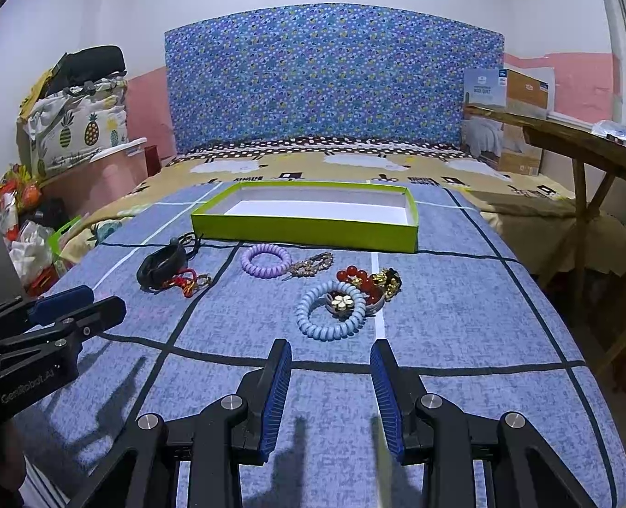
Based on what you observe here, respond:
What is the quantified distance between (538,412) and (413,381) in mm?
131

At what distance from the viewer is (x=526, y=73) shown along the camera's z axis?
1.05 meters

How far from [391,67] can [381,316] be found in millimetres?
1530

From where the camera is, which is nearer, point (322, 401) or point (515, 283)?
point (322, 401)

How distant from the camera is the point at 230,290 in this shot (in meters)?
0.25

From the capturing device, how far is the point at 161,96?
4.354 ft

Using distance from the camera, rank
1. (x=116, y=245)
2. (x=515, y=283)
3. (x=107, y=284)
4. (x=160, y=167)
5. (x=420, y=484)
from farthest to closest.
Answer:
(x=160, y=167) → (x=116, y=245) → (x=107, y=284) → (x=515, y=283) → (x=420, y=484)

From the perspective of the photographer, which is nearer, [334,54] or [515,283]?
[515,283]

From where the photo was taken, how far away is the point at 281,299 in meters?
0.24

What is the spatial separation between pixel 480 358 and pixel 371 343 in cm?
8.3

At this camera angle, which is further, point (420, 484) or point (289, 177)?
point (289, 177)

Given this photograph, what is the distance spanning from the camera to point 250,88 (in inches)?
53.00

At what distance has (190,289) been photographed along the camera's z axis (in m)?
0.25

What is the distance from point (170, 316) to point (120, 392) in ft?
0.28

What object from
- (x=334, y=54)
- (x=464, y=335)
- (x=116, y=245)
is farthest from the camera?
(x=334, y=54)

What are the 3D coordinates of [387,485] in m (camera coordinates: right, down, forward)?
(0.036, 0.114, 0.102)

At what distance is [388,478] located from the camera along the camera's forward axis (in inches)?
4.15

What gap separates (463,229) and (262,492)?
37.9 cm

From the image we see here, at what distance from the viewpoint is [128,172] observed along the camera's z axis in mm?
1035

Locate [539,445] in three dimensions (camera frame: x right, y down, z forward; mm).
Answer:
(59, 49, 43)

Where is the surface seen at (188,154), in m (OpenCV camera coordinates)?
(-0.715, -0.583, 1.456)

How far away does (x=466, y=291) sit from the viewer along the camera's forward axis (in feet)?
0.78

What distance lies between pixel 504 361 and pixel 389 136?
151.6cm
